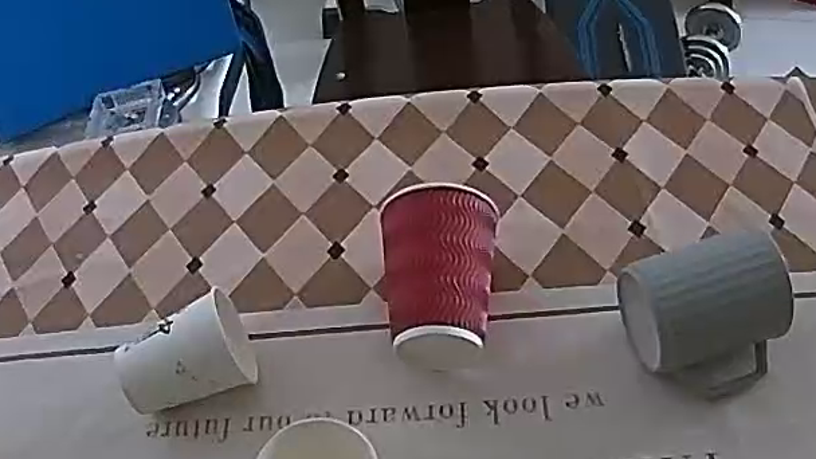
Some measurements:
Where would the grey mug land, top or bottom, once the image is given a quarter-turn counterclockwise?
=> top
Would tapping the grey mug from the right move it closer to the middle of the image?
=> yes
